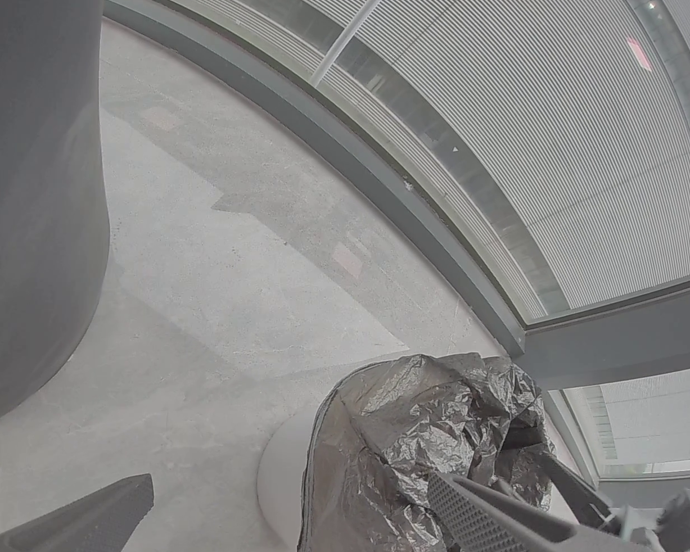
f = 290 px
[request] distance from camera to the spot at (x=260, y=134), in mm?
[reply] 475 mm.
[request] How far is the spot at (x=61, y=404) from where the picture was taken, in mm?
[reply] 177 mm.
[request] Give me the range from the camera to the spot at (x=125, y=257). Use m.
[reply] 0.272 m.
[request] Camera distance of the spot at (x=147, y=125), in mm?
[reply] 350 mm.
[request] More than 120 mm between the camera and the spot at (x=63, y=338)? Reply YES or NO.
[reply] YES.
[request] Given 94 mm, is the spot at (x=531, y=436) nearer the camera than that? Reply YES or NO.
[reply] NO.
